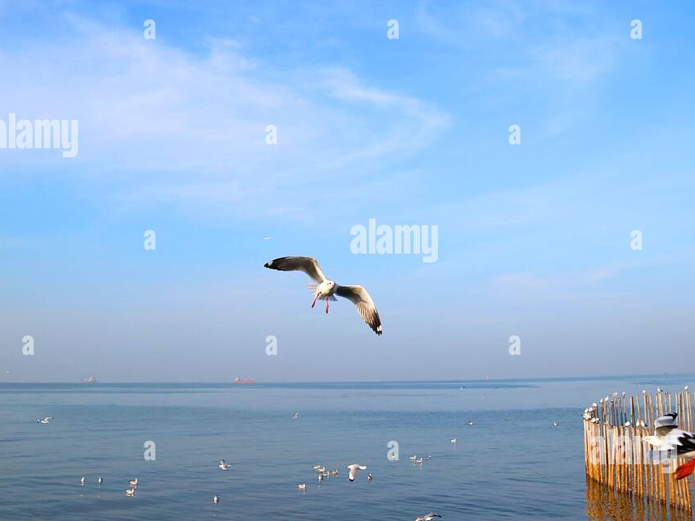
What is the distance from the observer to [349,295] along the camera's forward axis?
39.7 feet

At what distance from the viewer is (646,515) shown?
2305cm

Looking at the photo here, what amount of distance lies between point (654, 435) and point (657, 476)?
4.73 meters

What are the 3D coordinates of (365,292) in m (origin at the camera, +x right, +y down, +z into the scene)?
(0.33, 0.58, 12.01)

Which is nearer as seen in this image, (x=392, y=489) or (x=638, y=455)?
(x=638, y=455)

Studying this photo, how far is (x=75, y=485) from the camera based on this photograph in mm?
32486

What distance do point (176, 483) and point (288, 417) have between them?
45.3 m

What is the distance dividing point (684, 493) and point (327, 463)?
21.4 m

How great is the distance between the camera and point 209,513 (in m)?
26.0

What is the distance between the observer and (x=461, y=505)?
87.8 feet

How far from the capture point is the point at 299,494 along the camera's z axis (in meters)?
29.3

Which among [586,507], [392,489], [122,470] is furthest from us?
[122,470]

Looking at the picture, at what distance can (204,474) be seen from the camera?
3585cm

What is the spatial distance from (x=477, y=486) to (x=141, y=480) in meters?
16.6

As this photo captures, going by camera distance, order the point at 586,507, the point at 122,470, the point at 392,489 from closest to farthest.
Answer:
the point at 586,507 → the point at 392,489 → the point at 122,470

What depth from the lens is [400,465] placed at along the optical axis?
3777cm

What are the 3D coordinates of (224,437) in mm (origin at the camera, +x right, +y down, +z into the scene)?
(-9829, 14295, 54648)

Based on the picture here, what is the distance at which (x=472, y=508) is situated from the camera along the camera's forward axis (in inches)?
1026

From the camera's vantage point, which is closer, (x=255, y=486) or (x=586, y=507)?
(x=586, y=507)

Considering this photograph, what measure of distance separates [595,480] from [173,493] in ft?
62.4

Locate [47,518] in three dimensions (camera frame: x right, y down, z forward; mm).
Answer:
(-10930, 9478, 25241)

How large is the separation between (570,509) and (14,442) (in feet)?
135

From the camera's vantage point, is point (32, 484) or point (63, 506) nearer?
point (63, 506)
